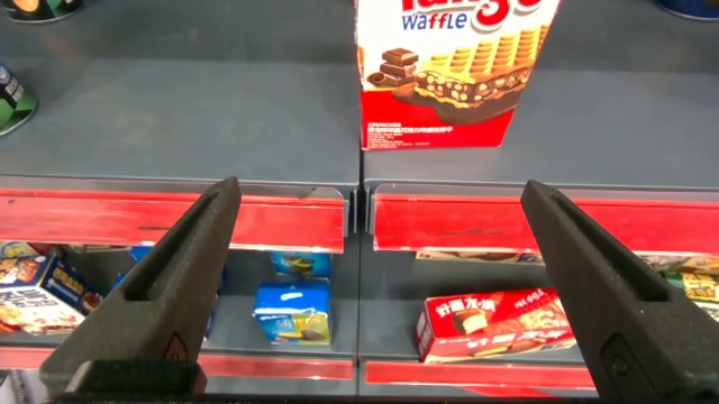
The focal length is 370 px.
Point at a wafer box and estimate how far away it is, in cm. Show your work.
Position in the image: (447, 51)
Edges: (360, 75), (529, 75)
Size in pixels = 529 - 360 = 169 px
Actual size ~ 9.6 cm
Depth = focal length * actual size / size in pixels = 370 * 9.6 / 169 = 21.0 cm
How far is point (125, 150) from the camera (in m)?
0.254
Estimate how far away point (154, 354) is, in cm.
6.8
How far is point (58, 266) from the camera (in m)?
0.497
